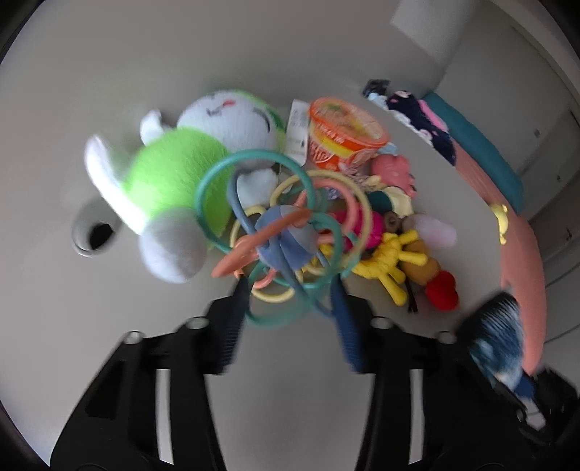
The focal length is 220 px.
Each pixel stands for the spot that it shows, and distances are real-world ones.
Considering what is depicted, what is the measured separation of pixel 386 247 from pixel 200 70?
0.894ft

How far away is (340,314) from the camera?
0.310ft

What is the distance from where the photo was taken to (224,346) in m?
0.072

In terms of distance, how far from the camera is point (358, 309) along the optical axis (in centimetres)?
8.8

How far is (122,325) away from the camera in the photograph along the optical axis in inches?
4.96

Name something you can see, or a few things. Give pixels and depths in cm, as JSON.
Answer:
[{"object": "green-and-white plush", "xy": [174, 174], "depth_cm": 12.2}, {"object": "orange instant-noodle cup", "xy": [340, 138], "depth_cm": 21.3}, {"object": "red heart", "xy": [442, 290], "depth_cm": 18.5}, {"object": "yellow rubber toy", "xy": [388, 261], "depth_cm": 17.9}, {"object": "pink toy", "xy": [395, 170], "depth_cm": 24.2}, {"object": "white paper packet", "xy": [297, 130], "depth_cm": 23.9}]

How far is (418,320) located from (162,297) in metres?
0.248

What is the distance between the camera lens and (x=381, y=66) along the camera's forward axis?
0.475 m

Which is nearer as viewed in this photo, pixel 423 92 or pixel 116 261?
pixel 116 261

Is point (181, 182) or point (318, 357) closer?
point (181, 182)

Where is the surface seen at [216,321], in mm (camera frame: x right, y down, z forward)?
(-30, 36, 81)

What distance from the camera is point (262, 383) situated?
5.52 inches

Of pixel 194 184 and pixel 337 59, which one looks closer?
pixel 194 184

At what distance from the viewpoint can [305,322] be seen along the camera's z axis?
0.176 m

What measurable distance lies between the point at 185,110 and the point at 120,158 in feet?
0.477

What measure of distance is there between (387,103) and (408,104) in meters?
0.071

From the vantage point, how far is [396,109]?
57.0 cm

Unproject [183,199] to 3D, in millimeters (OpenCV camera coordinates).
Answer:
(-63, -19, 120)
